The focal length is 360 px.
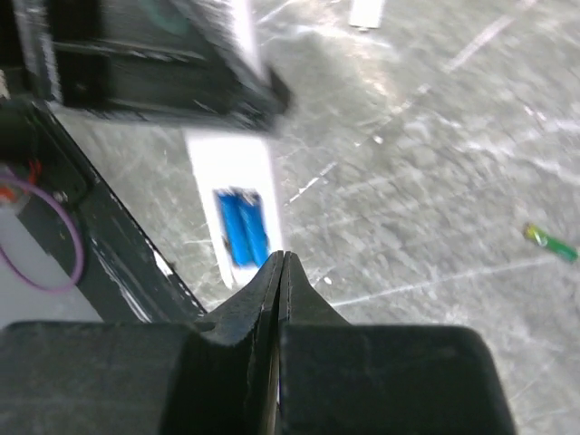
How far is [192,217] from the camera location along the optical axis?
0.379 meters

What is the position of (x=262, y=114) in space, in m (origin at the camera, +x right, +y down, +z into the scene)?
(-0.013, -0.039, 0.138)

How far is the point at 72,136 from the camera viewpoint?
0.401 m

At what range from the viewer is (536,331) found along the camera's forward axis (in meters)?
0.314

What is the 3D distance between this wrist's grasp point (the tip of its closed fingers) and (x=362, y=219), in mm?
198

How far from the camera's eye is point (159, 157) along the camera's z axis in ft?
1.239

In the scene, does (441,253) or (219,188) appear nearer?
(219,188)

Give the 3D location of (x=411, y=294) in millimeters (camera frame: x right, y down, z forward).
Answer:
(108, 75, 335)

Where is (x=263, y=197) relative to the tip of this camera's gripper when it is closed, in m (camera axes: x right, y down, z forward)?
(-0.010, -0.027, 0.016)

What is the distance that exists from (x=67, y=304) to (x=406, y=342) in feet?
1.673

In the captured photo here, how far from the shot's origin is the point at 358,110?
1.050 ft

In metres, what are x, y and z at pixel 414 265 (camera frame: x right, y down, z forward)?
(0.109, 0.047, 0.330)

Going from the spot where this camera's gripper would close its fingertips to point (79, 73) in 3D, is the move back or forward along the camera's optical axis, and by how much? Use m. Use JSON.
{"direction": "back", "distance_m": 0.024}

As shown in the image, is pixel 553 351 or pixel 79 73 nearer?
pixel 79 73

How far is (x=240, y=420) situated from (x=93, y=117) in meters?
0.119

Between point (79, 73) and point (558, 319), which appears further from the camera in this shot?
point (558, 319)

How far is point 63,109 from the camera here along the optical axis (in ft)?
0.412

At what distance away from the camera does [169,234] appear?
1.279 feet

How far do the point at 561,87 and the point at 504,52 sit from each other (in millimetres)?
52

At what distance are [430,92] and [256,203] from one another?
0.215 meters

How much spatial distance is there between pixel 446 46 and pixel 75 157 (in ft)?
1.302

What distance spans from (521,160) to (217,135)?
0.264 m

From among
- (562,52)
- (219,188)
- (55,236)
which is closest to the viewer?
(219,188)

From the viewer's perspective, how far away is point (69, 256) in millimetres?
422

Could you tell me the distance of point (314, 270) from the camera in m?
0.355

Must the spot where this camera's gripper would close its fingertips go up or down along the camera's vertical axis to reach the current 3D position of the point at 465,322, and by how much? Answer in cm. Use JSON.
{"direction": "down", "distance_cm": 8.0}

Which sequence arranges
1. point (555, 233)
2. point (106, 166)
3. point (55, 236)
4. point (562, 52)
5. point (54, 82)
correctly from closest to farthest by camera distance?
point (54, 82), point (562, 52), point (555, 233), point (106, 166), point (55, 236)
